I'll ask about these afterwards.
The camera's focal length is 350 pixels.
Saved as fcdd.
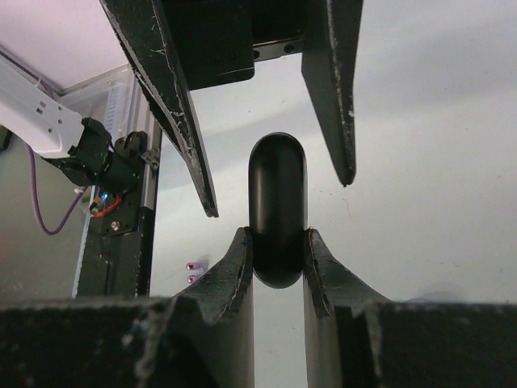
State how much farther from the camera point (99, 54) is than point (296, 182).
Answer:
about 64.5 centimeters
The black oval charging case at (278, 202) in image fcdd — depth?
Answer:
about 13.6 centimeters
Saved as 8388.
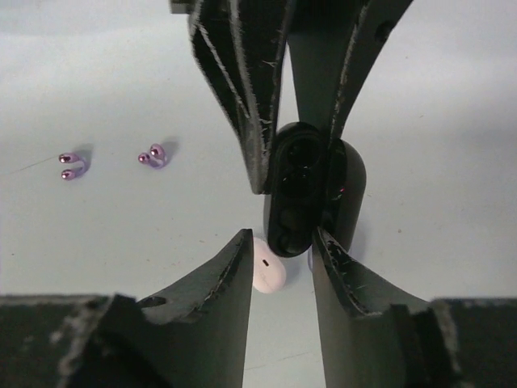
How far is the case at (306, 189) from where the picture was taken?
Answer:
about 15.3 centimeters
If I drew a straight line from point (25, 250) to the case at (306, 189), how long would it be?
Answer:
about 37.4 centimeters
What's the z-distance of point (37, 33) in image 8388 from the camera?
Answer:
about 41.2 centimeters
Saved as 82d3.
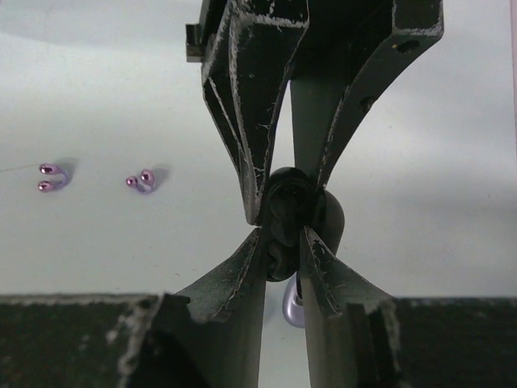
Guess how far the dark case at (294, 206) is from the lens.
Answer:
about 16.8 centimeters
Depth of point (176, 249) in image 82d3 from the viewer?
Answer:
about 39.3 centimeters
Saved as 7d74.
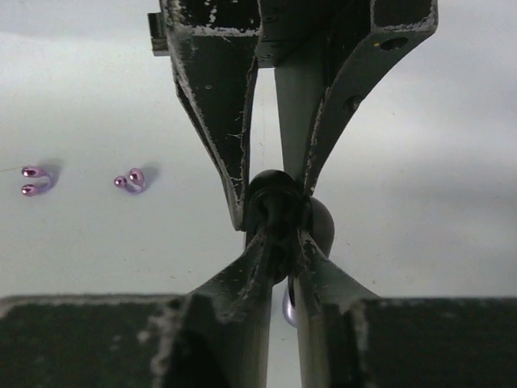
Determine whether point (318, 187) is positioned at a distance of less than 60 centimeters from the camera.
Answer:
yes
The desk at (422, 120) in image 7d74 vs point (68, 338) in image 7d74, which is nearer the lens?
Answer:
point (68, 338) in image 7d74
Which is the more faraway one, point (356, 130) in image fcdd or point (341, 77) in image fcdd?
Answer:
point (356, 130) in image fcdd
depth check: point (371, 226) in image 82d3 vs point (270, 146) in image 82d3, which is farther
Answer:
point (371, 226) in image 82d3
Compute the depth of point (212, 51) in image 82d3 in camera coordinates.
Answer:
about 14.5 centimeters
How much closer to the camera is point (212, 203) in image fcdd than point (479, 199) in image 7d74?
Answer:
30.3 centimeters
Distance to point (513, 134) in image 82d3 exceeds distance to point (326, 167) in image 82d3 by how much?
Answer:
about 34.7 centimeters
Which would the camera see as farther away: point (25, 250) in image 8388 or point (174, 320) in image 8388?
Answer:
point (25, 250) in image 8388
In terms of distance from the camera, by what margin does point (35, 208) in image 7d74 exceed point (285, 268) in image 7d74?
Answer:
about 19.9 centimeters
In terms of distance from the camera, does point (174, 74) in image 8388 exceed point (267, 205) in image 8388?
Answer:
yes
